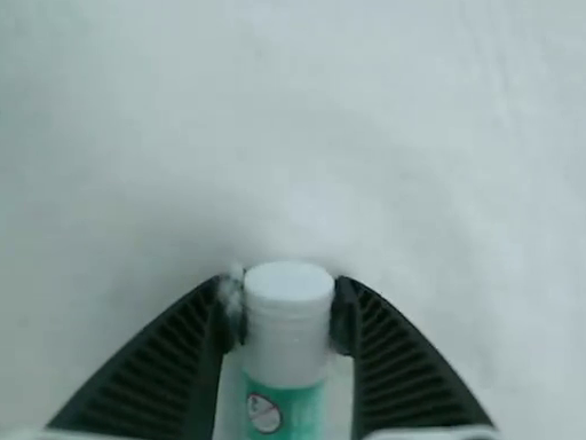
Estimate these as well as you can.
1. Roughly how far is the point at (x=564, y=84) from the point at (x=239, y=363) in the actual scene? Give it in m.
Looks like 0.107 m.
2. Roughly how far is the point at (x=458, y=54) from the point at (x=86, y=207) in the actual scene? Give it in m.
Looks like 0.100 m.
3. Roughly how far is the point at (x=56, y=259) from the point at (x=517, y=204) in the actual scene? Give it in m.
Looks like 0.122 m.
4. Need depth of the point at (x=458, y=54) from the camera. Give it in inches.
Somewhere near 4.8 in.
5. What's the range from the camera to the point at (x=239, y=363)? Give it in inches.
I'd say 5.4 in.
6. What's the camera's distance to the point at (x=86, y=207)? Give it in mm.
Maybe 134 mm.
